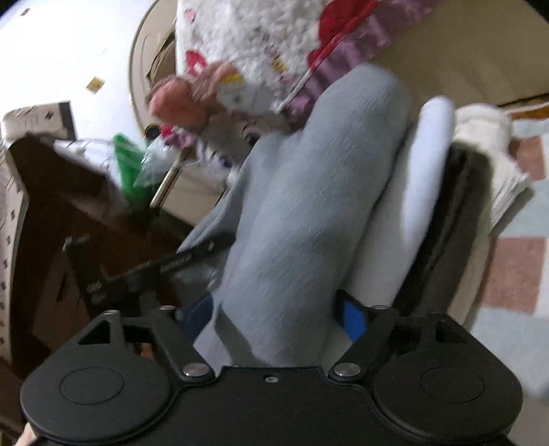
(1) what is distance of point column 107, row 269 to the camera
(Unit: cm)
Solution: Depth: 42.6 cm.
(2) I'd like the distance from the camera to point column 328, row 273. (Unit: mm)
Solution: Its depth is about 132 mm.
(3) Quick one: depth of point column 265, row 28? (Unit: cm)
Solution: Roughly 30.9 cm.
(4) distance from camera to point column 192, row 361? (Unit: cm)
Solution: Looks like 6.1 cm.
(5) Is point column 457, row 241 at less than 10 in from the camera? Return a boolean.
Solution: True
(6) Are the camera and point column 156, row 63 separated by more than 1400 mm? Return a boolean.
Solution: False
